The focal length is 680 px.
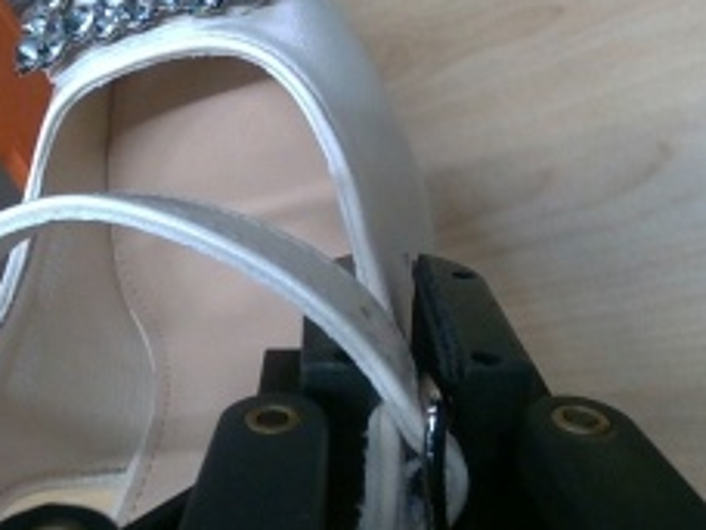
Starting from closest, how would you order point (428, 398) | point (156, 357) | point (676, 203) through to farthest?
point (428, 398) → point (156, 357) → point (676, 203)

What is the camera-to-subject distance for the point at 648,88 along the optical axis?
206 mm

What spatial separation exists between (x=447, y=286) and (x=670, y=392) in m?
0.113

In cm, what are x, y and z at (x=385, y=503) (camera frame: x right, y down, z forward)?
(0.4, 2.8, 7.9)

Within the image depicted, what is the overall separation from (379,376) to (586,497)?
0.027 m

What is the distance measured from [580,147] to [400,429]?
153mm

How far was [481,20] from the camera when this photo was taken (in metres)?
0.239

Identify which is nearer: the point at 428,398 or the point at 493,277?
the point at 428,398

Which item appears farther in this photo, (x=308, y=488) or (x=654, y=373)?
(x=654, y=373)

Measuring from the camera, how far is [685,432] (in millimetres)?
174

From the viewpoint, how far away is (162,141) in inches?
6.74

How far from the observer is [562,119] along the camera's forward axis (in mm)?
215

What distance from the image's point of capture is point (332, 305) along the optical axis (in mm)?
83

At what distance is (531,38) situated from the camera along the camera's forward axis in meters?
0.228

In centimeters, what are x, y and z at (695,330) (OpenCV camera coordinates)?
(9.0, 1.7, 18.0)

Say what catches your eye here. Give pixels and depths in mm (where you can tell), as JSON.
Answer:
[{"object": "sandal", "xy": [134, 426]}, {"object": "thin strap", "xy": [394, 364], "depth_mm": 83}]

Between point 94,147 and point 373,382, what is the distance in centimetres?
12.3

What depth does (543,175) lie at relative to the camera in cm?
21.2
